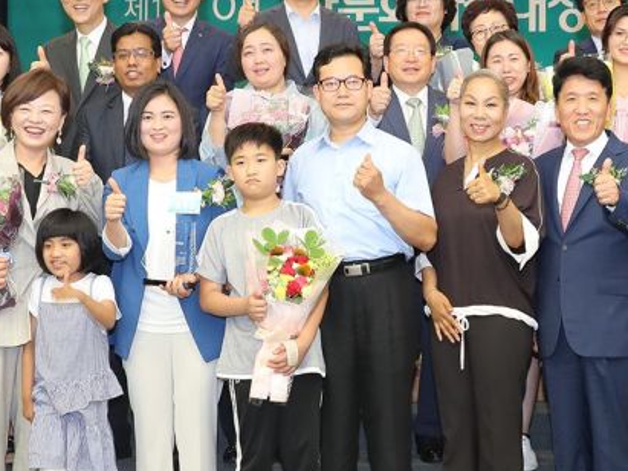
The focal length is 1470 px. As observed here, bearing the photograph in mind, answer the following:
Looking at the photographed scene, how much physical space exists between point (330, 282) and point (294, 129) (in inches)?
24.2

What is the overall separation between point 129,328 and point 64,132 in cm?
98

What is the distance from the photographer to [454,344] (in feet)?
15.7

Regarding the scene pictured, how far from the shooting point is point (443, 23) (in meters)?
6.25

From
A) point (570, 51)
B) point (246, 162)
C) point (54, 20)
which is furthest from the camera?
point (54, 20)

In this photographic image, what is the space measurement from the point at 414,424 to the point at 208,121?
140cm

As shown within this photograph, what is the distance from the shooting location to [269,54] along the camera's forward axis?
5.16 metres

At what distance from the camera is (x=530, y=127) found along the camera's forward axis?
5111 millimetres

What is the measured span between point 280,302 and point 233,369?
11.7 inches

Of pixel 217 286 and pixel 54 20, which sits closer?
pixel 217 286

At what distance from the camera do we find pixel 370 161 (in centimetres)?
450

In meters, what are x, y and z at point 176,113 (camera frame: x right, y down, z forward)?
(-0.45, -0.40, 4.87)

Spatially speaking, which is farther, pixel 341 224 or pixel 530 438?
pixel 530 438

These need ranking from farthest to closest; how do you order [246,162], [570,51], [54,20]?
[54,20], [570,51], [246,162]

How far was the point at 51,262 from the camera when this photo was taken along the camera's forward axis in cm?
481

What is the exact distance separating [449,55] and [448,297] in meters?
1.37

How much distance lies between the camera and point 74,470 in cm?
481

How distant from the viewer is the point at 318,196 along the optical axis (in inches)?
188

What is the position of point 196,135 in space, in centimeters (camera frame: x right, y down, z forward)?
(-40, -34, 502)

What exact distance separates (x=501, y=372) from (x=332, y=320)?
573mm

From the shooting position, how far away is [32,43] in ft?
26.9

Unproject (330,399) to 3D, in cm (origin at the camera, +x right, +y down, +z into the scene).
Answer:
(5, 53, 477)
